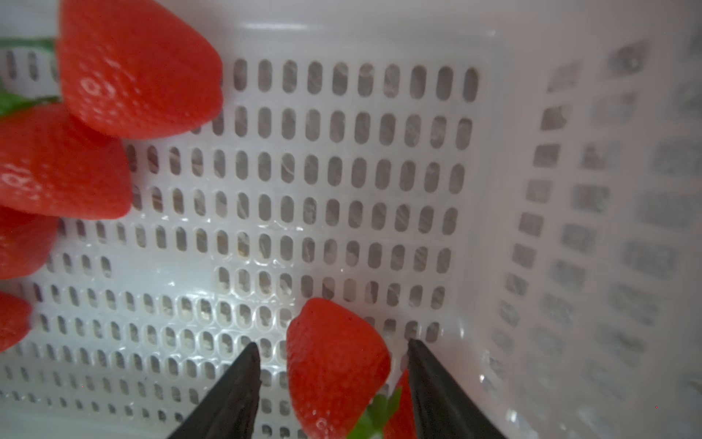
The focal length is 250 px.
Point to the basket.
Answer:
(570, 228)

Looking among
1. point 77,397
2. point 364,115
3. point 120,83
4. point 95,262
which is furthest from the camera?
point 77,397

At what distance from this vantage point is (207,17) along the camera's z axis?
0.092 m

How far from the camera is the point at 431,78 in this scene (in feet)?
0.303

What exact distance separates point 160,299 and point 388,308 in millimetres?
116

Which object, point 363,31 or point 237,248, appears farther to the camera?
point 237,248

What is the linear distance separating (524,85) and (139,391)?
23.3cm

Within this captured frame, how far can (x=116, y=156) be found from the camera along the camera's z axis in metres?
0.095

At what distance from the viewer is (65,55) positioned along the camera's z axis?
2.70 inches

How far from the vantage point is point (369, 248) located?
4.37 inches

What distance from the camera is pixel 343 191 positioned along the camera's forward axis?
0.105 metres

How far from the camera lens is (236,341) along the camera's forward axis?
128mm

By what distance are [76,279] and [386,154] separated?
0.168 meters

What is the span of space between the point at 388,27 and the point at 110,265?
16.2cm

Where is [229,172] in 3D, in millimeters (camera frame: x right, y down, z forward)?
(-46, -18, 105)

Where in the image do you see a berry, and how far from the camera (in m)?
(336, 364), 0.076 m

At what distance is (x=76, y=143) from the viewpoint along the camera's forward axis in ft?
0.275

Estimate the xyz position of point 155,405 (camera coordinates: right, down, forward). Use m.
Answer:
(-0.105, 0.103, 0.142)
